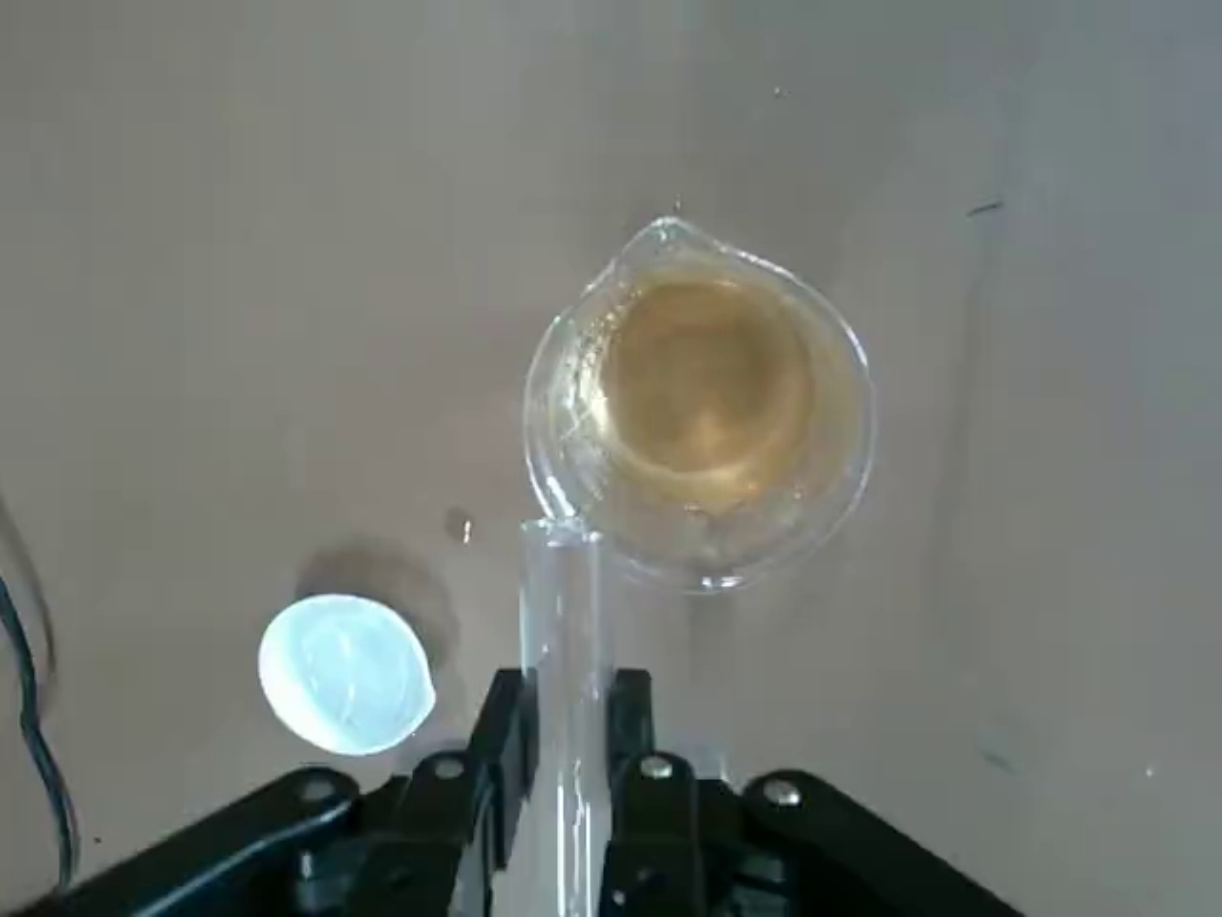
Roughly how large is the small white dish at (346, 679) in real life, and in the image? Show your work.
Physical size ≈ 6.5 cm
Edge pixels: (319, 596), (371, 754)
Size in the image = √((371 − 319)² + (754 − 596)²) = 166 px
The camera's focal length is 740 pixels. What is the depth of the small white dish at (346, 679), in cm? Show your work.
Distance = focal length × physical size ÷ size in the image = 740 × 6.5 ÷ 166 = 29.0 cm
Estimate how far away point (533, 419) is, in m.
0.254
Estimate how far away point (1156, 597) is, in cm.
26.4
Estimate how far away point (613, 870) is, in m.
0.080
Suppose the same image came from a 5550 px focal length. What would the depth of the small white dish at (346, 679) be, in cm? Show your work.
Distance = focal length × physical size ÷ size in the image = 5550 × 6.5 ÷ 166 = 217.3 cm
